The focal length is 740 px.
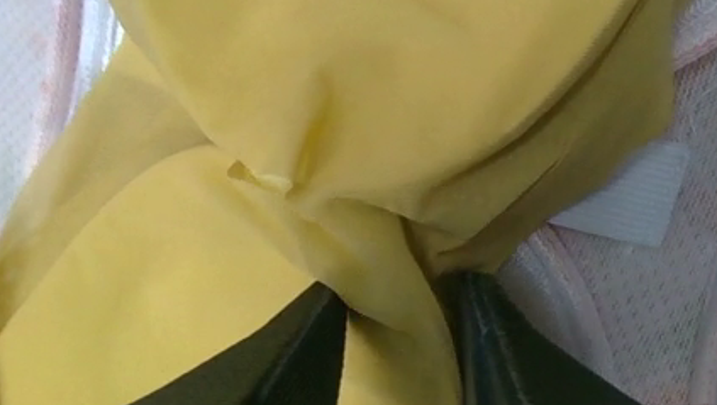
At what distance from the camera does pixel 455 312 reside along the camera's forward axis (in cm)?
13.9

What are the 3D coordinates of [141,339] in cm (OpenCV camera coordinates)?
(-4.9, 3.1, 17.4)

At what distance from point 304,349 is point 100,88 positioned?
0.329ft

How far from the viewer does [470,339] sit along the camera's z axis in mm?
119

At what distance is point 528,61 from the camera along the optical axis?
0.387 ft

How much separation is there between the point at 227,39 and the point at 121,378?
0.09 metres

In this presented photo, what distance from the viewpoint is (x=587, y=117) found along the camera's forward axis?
0.13 m

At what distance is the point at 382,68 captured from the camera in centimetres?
12.7

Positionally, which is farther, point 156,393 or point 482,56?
point 482,56

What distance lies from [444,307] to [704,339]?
6.3 centimetres

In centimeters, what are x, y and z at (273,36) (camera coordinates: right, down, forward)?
(-1.5, -3.0, 13.4)

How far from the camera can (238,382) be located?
0.09 meters

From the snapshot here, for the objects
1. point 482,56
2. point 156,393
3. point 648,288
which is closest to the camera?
point 156,393

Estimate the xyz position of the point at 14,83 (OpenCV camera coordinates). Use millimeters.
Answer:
(-101, -35, 228)

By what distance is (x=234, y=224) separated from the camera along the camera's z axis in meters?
0.16

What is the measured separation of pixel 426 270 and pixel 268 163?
3.5cm

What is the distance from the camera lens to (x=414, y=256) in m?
0.14

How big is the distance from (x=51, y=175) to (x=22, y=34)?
0.06 metres

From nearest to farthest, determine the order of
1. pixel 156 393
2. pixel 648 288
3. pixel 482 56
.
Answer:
1. pixel 156 393
2. pixel 482 56
3. pixel 648 288

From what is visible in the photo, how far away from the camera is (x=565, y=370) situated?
0.09 metres

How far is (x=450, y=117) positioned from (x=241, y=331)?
0.07m

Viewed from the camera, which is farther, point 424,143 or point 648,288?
point 648,288

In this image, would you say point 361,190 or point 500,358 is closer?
point 500,358
